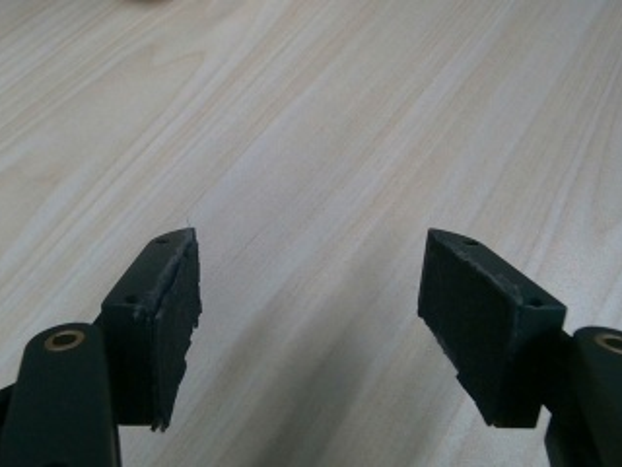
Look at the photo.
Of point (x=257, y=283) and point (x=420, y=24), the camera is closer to point (x=257, y=283).
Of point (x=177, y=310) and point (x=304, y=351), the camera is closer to point (x=177, y=310).
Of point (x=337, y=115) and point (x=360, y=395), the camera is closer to point (x=360, y=395).
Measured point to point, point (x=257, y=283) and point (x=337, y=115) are 0.075 m apart.
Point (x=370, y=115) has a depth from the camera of 0.170 m.
